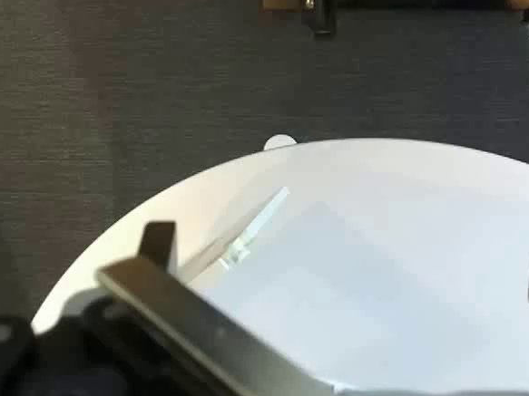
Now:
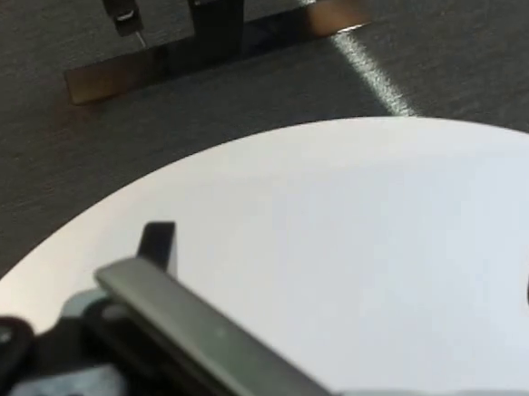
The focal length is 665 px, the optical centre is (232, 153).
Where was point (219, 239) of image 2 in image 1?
[341, 211]
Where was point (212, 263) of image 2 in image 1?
[330, 227]
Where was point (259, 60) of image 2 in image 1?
[443, 13]
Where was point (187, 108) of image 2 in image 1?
[360, 39]
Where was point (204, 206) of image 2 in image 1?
[338, 182]
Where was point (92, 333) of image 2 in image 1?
on the gripper
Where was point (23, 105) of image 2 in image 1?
out of view
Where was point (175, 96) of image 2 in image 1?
[353, 25]
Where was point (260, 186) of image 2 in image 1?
[388, 182]
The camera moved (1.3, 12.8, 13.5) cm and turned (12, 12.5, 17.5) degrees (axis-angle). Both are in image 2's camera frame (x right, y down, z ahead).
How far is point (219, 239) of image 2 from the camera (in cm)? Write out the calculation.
Match in image 1: (341, 211)
Lens distortion: small
Corrected for the turn = (341, 211) rotated by (-12, -12.5, -17.5) degrees = (232, 338)
Shift in y = 338 - 239 = 99 px
Pixels from centre = 338 - 153 = 185 px
Depth = (focal length × move down - pixels from centre × move ahead) / shift = (665 × 12.8 - 185 × 13.5) / 99 = (8512 - 2497.5) / 99 = 6014.5 / 99 = 60.8 cm
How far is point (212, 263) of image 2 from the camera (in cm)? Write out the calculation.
Match in image 1: (330, 227)
Lens distortion: small
Corrected for the turn = (330, 227) rotated by (-12, -12.5, -17.5) degrees = (227, 358)
Shift in y = 358 - 263 = 95 px
Pixels from centre = 358 - 153 = 205 px
Depth = (focal length × move down - pixels from centre × move ahead) / shift = (665 × 12.8 - 205 × 13.5) / 95 = (8512 - 2767.5) / 95 = 5744.5 / 95 = 60.5 cm
